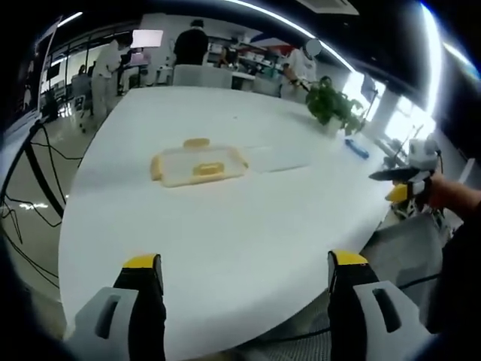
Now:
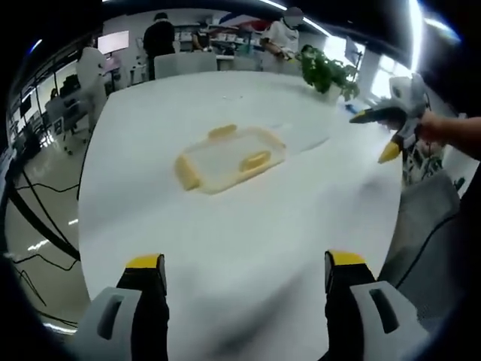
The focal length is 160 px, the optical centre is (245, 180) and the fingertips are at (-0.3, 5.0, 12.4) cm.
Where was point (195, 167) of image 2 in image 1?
[162, 165]
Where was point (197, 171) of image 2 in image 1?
[162, 168]
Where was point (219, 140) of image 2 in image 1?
[192, 149]
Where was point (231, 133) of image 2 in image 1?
[205, 146]
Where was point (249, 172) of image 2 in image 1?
[202, 177]
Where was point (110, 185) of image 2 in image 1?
[103, 163]
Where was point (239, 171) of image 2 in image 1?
[192, 174]
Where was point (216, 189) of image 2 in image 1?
[171, 184]
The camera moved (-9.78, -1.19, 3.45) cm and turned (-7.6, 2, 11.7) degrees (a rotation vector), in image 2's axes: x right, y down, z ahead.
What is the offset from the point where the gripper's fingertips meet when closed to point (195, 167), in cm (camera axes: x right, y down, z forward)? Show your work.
Match in image 1: (162, 165)
Lens distortion: too large to triangulate
Depth ~ 24.5 cm
Right of the camera ~ -7.9 cm
Down from the camera ~ -2.0 cm
Offset = (right, down, depth) - fingertips = (-7.9, -2.0, 24.5) - (-0.3, 5.0, 12.4) = (-7.6, -7.0, 12.1) cm
Between the fingers? no
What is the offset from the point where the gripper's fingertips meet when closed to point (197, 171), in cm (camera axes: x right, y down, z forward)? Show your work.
Match in image 1: (162, 168)
Lens distortion: too large to triangulate
Depth ~ 23.8 cm
Right of the camera ~ -7.4 cm
Down from the camera ~ -1.4 cm
Offset = (right, down, depth) - fingertips = (-7.4, -1.4, 23.8) - (-0.3, 5.0, 12.4) = (-7.1, -6.4, 11.4) cm
Between the fingers? no
